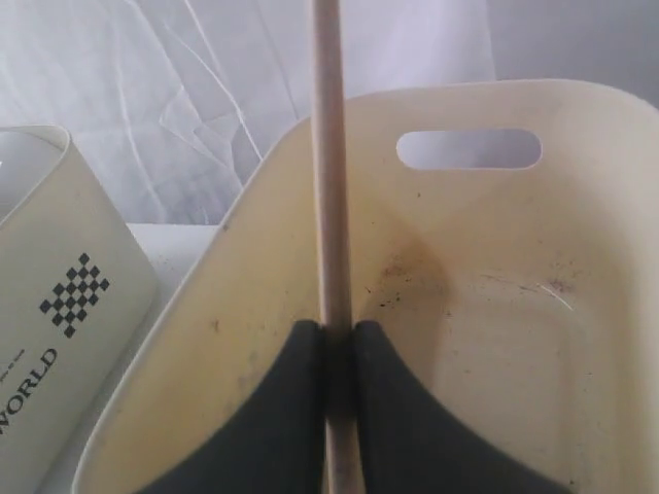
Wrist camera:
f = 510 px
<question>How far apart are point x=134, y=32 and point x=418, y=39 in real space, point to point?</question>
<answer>roughly 23.7 cm</answer>
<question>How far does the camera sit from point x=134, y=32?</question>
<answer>roughly 42.6 cm</answer>
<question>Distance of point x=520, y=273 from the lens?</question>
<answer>roughly 35.1 cm</answer>
